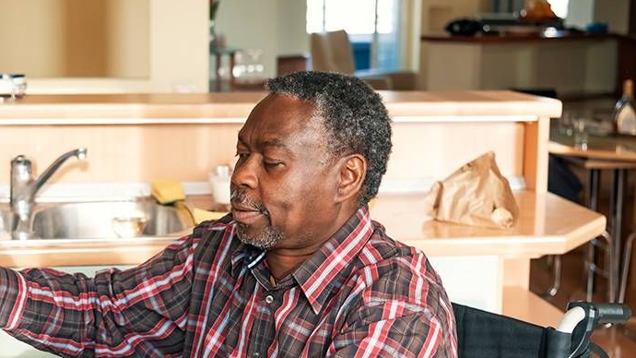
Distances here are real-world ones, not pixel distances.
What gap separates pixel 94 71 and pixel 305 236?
439 cm

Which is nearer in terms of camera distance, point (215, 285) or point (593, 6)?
point (215, 285)

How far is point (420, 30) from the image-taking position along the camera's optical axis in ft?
42.5

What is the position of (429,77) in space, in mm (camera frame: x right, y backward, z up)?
(961, -10227, 878)

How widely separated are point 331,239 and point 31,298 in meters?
0.49

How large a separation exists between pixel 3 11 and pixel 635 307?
3.36 meters

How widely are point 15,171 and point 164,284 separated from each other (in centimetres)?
130

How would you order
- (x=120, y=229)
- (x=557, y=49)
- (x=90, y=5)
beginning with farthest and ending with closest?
(x=557, y=49)
(x=90, y=5)
(x=120, y=229)

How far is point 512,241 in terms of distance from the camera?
2793 millimetres

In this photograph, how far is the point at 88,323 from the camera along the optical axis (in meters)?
1.82

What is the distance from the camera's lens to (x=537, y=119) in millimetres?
3347

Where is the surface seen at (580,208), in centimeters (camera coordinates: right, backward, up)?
(71, -323, -8)

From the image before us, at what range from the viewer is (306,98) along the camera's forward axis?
1610mm

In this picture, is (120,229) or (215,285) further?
(120,229)

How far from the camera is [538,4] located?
33.9 feet

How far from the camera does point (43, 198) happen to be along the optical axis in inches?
122

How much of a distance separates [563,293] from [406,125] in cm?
265

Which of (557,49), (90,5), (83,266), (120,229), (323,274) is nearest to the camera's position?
(323,274)

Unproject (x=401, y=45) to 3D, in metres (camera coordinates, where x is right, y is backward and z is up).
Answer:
(0.96, -13.58, 1.54)

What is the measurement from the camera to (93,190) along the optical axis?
3.17 m

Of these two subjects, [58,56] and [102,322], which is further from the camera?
[58,56]

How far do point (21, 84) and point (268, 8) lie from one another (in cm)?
392

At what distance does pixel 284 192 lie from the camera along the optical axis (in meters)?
1.60
